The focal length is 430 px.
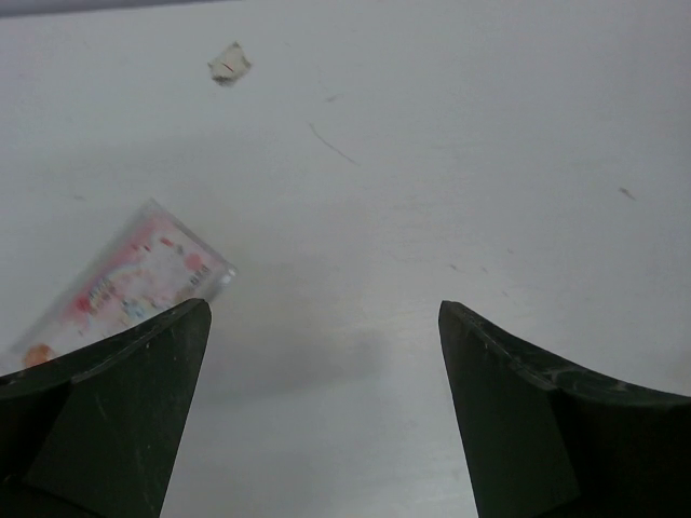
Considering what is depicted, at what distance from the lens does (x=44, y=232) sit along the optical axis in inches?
9.61

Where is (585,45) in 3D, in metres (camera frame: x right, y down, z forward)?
(0.172, -0.150, 0.290)

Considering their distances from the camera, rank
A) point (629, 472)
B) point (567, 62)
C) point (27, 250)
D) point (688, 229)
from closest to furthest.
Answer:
point (629, 472) < point (27, 250) < point (688, 229) < point (567, 62)

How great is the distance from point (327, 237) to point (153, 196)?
10.7 cm

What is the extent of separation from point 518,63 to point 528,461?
0.282 m

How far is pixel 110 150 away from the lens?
0.257 meters

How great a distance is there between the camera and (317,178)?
0.259 meters

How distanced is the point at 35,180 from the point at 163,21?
0.433 feet

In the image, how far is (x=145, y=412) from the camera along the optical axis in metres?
0.104

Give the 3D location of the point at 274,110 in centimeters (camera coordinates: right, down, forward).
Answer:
(-4.0, -9.7, 26.7)

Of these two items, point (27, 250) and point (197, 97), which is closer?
point (27, 250)

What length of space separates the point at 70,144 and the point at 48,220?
50 mm

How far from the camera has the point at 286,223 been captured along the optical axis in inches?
9.91

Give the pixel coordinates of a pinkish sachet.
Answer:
(130, 284)

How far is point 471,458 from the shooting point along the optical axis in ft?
0.380

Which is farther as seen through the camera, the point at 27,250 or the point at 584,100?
the point at 584,100

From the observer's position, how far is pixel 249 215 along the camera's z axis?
0.827 feet

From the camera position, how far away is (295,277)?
24.5cm
